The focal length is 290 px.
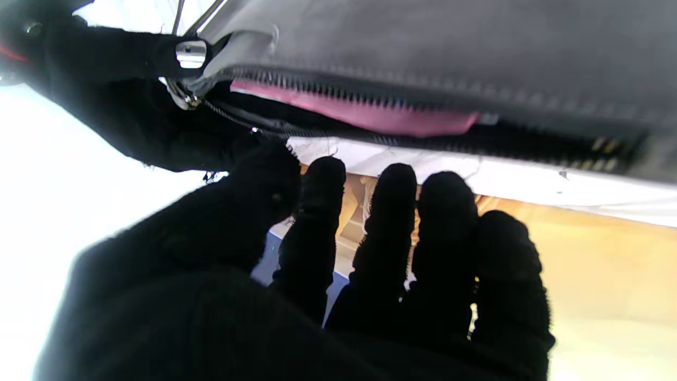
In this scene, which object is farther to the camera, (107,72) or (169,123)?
(169,123)

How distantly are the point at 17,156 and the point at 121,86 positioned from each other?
3.014 ft

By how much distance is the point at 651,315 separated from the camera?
331 millimetres

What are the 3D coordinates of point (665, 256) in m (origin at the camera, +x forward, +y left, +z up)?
(0.358, -0.407, -0.082)

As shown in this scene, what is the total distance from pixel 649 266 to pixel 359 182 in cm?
56.7

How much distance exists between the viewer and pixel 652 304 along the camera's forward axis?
337mm

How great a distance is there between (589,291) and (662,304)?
67 mm

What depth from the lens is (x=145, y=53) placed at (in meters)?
0.147

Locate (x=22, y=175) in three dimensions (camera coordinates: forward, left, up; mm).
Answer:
(759, 837, 40)

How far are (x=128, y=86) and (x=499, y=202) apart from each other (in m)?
0.548

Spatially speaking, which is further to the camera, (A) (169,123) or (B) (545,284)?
(B) (545,284)

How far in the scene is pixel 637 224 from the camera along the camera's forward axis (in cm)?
39.1

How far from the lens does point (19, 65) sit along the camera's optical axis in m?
0.171

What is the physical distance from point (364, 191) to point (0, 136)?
3.037 feet

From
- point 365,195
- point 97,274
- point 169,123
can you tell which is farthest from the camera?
point 365,195

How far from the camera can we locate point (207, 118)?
0.631ft

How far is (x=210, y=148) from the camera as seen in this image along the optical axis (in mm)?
192

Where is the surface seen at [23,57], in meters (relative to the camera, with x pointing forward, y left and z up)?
(0.169, 0.185, 0.078)

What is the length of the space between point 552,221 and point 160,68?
1.744 feet

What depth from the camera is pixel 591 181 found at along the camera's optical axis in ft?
1.187

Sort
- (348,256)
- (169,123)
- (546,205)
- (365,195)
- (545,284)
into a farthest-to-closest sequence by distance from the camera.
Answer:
(365,195) > (348,256) > (546,205) > (545,284) > (169,123)

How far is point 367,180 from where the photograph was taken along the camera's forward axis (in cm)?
78.9

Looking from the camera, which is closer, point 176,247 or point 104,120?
point 176,247
